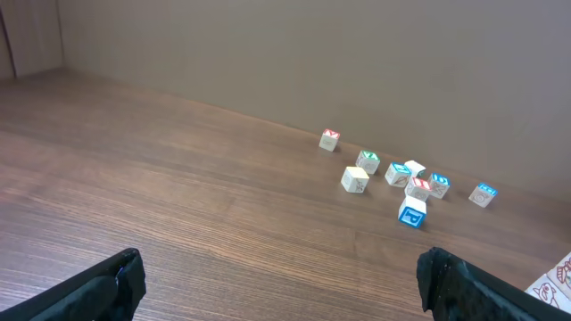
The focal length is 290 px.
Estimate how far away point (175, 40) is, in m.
0.585
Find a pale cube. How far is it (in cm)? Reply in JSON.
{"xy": [355, 177], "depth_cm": 45.4}
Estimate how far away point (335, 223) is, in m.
0.390
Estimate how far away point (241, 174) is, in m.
0.436
